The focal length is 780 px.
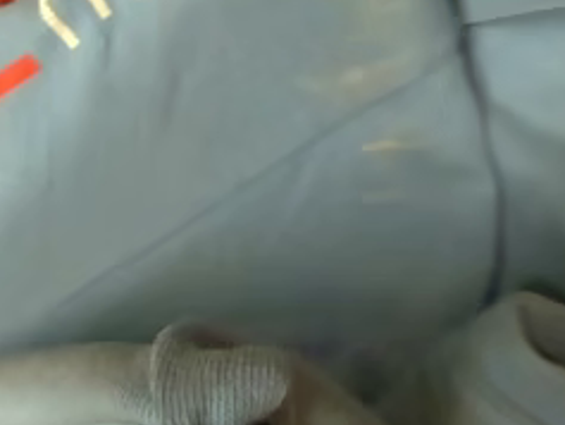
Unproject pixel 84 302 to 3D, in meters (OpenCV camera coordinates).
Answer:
(-0.067, 0.030, 0.258)

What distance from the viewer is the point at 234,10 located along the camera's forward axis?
0.22 metres

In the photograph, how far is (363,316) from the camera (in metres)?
0.22

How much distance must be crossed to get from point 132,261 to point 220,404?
0.17 metres

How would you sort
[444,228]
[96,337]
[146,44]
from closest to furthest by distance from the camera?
[444,228]
[146,44]
[96,337]

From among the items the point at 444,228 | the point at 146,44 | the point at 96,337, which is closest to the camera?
the point at 444,228

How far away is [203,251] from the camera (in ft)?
0.78

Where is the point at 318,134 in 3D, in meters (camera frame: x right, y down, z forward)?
(0.009, -0.022, 0.217)

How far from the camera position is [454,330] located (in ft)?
0.70

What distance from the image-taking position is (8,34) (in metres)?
0.24

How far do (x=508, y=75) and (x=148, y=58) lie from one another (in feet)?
0.34

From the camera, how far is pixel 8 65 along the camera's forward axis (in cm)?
24.9

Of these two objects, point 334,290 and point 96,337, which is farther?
point 96,337

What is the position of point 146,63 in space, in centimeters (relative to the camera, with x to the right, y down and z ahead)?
(-4.2, -4.6, 23.3)

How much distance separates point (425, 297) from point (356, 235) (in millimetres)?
25

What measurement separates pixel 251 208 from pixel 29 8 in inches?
3.81

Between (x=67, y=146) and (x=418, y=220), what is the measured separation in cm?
11.6

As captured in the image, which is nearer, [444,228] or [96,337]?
[444,228]

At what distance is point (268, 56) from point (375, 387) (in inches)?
3.76

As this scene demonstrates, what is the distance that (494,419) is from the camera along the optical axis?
180mm

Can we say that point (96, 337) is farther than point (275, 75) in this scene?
Yes

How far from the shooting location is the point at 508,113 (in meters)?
0.20

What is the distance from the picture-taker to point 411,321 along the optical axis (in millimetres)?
217
